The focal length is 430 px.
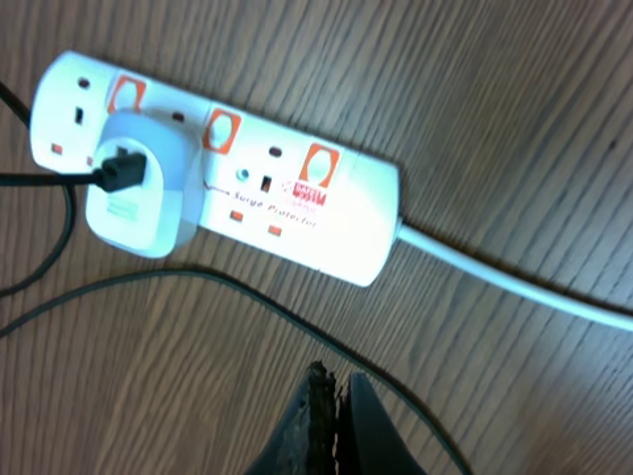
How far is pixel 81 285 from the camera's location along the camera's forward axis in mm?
296

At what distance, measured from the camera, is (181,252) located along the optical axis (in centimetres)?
27.3

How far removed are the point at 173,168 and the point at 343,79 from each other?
0.098m

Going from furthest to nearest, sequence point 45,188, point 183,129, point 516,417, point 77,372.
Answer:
point 77,372 > point 45,188 > point 516,417 > point 183,129

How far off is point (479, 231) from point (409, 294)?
2.13 inches

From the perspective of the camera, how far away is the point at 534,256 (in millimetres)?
227

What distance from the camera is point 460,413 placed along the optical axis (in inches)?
10.29

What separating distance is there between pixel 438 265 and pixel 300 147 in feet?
0.334

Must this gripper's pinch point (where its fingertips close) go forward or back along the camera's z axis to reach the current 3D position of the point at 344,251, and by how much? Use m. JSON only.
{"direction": "forward", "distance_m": 0.129}

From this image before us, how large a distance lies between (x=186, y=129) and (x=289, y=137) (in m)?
0.050

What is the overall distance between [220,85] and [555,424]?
0.281m

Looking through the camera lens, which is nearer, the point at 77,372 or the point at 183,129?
the point at 183,129

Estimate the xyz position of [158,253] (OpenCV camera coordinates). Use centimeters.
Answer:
(-7.7, 0.8, 21.7)

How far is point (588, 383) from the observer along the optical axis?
0.784 ft

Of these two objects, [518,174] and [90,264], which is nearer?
[518,174]

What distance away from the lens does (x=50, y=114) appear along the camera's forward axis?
0.782ft

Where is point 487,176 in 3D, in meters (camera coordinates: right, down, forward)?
(0.091, -0.033, 0.222)

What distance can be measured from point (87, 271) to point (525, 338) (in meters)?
0.279

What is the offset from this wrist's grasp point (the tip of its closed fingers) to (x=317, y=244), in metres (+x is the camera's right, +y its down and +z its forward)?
(-0.006, -0.031, 0.131)

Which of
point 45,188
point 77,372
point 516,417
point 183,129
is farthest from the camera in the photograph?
point 77,372

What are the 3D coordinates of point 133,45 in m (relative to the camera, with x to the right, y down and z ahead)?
(-0.102, -0.108, 0.246)

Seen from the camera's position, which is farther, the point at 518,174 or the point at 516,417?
the point at 516,417

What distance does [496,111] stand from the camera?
213 millimetres

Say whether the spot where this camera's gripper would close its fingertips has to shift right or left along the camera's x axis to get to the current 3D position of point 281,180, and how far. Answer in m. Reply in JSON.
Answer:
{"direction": "left", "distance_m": 0.024}

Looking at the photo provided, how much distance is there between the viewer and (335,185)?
215mm

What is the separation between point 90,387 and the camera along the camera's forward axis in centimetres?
31.7

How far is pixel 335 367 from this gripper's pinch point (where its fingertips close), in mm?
183
